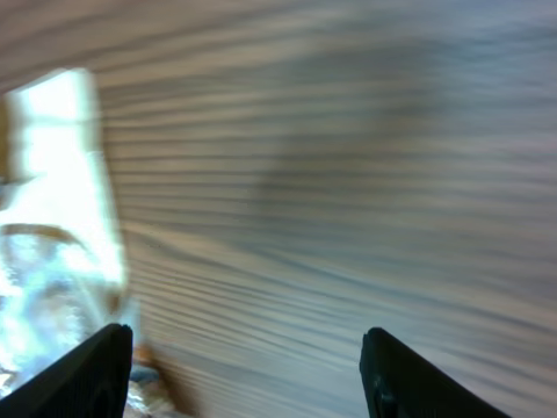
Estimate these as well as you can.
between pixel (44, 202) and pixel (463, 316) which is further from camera Pixel (44, 202)
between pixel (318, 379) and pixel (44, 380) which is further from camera Pixel (318, 379)
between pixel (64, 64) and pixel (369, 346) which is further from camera Pixel (64, 64)
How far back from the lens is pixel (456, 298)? 16.0 cm
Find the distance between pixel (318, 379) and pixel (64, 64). 20.2 cm
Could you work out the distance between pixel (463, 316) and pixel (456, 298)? 0.8 cm
